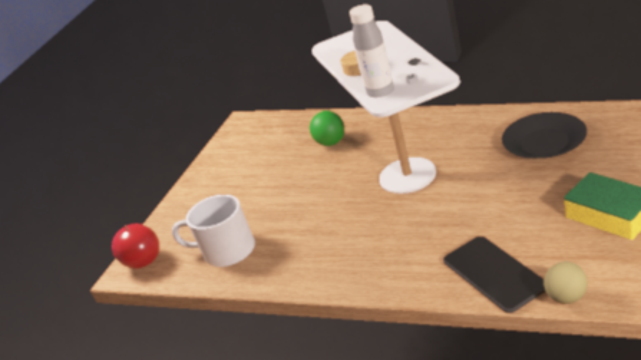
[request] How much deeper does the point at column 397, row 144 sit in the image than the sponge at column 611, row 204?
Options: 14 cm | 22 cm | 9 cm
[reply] 22 cm
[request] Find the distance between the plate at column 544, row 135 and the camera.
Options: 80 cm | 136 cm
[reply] 136 cm
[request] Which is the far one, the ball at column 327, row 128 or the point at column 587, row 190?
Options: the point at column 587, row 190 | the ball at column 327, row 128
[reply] the ball at column 327, row 128
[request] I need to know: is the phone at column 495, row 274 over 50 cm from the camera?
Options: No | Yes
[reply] Yes
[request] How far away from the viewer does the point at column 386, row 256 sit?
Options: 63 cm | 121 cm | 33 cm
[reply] 121 cm
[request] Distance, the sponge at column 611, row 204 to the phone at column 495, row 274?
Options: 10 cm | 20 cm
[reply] 20 cm
